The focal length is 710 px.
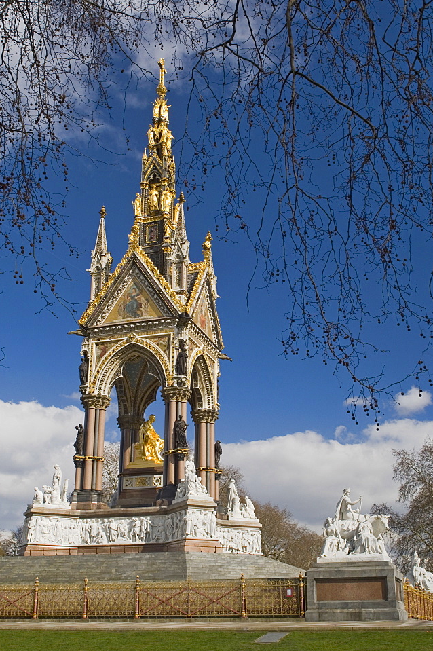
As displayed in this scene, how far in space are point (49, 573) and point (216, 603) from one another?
8.15 m

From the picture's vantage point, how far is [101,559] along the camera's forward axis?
74.2ft

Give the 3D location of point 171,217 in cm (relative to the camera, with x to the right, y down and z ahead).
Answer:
(-209, -500, 3281)

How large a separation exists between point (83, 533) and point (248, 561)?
698 centimetres

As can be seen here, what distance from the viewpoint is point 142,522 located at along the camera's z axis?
1014 inches

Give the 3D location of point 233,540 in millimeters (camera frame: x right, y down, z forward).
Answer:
(693, 8621, 28502)

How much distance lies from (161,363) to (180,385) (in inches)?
49.9

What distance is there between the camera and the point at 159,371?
94.1 ft

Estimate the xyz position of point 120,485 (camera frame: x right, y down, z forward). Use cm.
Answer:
(-401, 665, 2965)

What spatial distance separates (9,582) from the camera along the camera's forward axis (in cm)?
2172

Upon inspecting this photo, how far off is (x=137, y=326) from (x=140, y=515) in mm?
7692

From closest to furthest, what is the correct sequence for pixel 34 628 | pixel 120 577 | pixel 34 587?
pixel 34 628 → pixel 34 587 → pixel 120 577

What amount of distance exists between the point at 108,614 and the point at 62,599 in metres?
1.31

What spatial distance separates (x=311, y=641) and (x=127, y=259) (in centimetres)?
2188

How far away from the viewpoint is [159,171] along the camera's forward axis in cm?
3391

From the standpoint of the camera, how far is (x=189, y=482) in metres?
24.6

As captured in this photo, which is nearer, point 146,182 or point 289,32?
point 289,32

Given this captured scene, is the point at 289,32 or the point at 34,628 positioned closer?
the point at 289,32

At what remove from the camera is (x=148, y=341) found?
29.0 metres

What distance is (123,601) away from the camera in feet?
53.9

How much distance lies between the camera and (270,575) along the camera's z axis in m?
22.0

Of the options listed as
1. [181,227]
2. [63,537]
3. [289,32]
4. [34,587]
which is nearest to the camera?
[289,32]

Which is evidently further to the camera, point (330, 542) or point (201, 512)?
point (201, 512)
